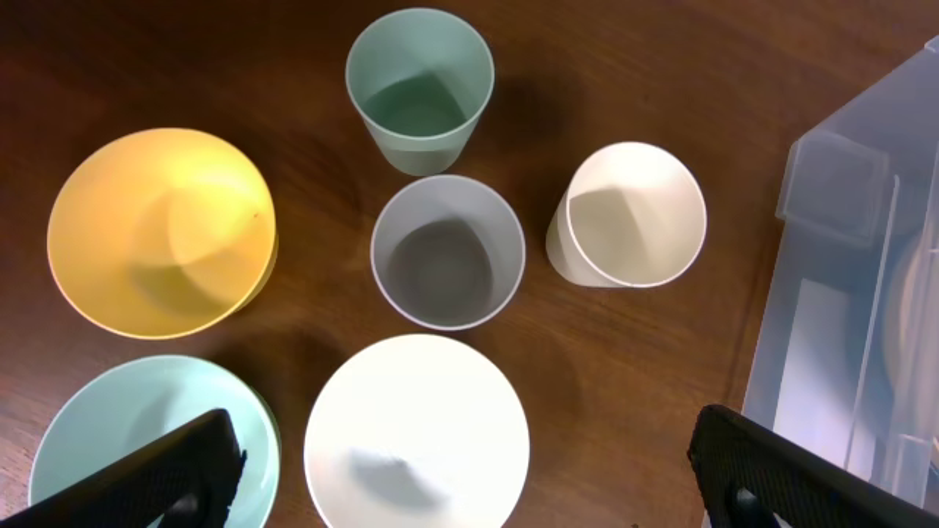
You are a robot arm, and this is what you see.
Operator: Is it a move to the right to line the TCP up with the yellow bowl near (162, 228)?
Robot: no
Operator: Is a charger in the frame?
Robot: no
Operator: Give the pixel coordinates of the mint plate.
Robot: (103, 440)
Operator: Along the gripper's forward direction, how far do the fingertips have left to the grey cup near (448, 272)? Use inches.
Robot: Looks like 8.2 inches.
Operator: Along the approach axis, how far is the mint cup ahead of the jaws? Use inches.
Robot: About 10.2 inches, forward only.
